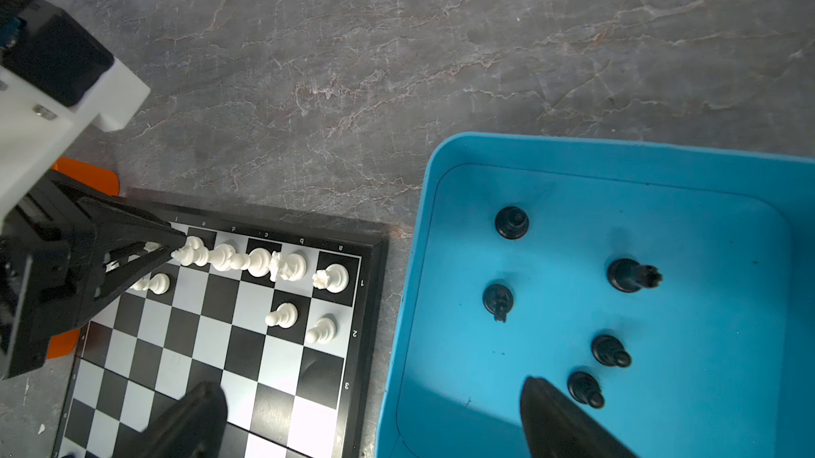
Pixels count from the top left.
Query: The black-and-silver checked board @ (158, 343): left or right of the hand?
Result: Left
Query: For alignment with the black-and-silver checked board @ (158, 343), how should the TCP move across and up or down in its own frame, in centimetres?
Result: 17.3 centimetres left and 11.5 centimetres down
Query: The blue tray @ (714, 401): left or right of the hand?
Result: Right
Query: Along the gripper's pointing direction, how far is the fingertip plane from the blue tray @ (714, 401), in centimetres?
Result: 3.9 centimetres
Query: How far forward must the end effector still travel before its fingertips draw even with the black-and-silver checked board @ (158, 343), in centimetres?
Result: 12.5 centimetres
